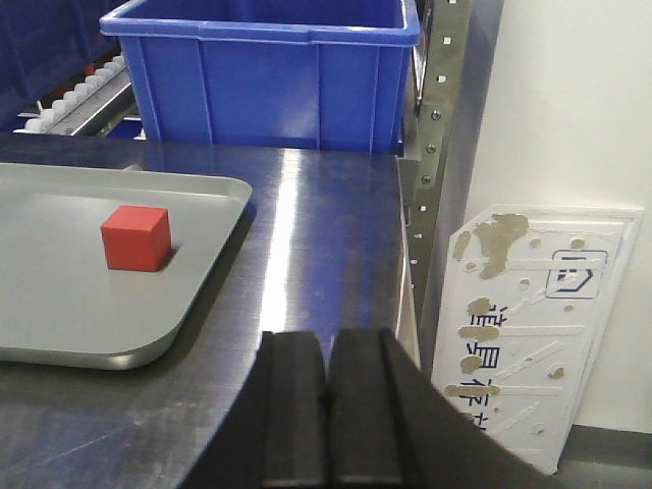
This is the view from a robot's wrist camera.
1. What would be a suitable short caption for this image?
Gripper Facing a Worktop with a Red Block on a Tray
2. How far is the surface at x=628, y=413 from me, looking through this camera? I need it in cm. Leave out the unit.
110.7
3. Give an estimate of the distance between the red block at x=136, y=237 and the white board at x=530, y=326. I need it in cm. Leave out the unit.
83.0
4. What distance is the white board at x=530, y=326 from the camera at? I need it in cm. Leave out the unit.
97.1
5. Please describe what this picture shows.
A red block rests on a pale, rounded-corner tray on a shiny dark surface, with a blue bin behind it, a worn white panel to the right, and dark gripper jaws in the foreground.
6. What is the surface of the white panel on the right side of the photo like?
It is scuffed and scratched, with irregular brownish patches and dark printed markings.
